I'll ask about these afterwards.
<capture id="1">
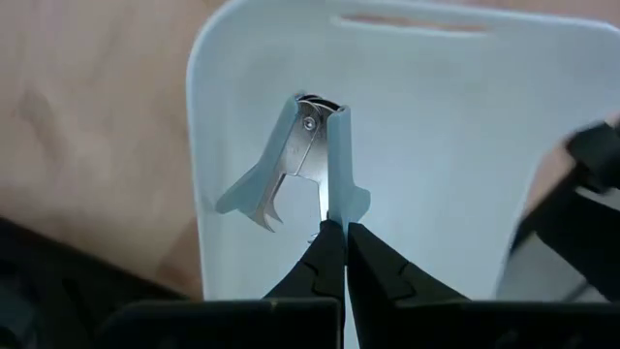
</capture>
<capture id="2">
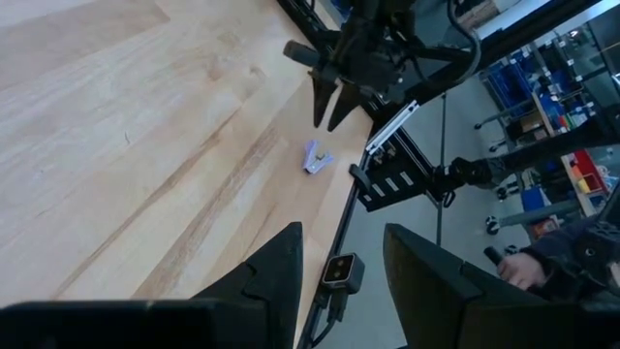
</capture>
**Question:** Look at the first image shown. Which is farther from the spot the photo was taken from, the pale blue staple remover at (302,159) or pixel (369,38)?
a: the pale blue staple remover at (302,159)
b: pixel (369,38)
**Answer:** b

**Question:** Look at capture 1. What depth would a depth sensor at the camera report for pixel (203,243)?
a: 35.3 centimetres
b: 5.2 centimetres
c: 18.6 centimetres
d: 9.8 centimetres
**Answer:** c

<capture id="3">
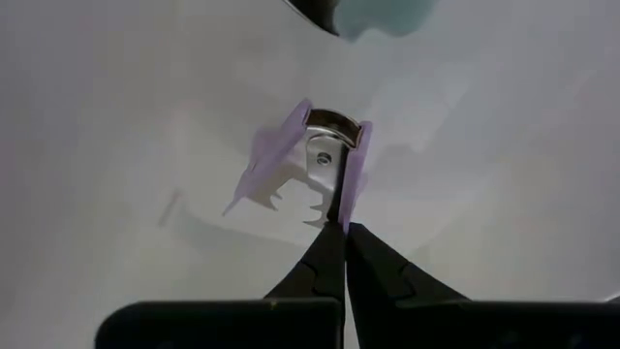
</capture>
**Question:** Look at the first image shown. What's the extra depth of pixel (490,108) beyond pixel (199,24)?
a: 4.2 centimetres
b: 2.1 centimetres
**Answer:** a

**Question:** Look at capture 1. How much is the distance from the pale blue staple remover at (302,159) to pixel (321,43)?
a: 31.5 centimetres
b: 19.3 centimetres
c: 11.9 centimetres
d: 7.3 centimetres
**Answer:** d

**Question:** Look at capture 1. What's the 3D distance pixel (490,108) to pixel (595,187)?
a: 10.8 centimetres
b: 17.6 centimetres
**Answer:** a

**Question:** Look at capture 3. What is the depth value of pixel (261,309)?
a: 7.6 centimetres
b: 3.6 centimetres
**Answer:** b

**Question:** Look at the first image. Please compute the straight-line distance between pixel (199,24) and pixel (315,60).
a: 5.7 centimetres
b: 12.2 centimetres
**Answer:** a

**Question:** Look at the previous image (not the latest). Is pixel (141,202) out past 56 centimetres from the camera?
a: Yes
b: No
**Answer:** b

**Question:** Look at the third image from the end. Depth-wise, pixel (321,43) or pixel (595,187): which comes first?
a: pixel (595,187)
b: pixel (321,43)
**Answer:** b

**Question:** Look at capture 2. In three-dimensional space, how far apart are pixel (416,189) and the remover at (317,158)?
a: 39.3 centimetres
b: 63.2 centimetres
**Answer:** a

